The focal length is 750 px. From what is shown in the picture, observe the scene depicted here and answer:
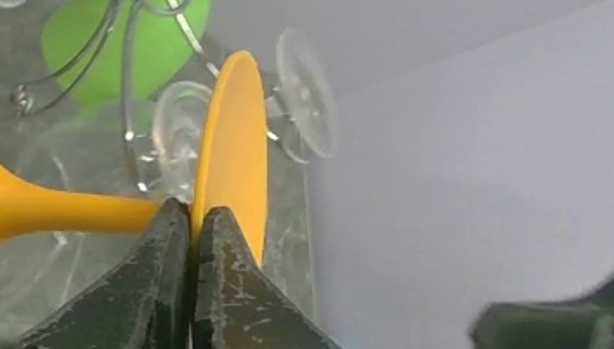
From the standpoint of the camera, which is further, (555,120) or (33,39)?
(555,120)

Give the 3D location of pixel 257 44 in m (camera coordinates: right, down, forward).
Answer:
(-0.066, -0.169, 0.959)

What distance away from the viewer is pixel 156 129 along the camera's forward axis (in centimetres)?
26.6

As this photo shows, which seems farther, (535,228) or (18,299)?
(535,228)

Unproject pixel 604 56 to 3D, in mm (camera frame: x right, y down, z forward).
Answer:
(348, -141, 912)

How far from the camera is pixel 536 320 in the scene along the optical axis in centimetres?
24.2

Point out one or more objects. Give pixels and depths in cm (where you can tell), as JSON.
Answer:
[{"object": "foot disc", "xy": [236, 143], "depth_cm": 15.9}, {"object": "green glass", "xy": [110, 58]}]

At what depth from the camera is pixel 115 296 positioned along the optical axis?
0.310ft

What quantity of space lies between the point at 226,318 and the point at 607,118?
2.889ft

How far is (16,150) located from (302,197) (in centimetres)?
46.7

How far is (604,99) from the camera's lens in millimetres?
899

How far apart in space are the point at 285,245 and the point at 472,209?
9.28 inches

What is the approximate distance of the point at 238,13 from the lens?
891mm

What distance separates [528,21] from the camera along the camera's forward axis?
958 millimetres

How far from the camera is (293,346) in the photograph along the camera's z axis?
8.1 cm

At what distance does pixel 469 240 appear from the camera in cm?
94.3

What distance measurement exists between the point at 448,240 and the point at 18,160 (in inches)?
21.42
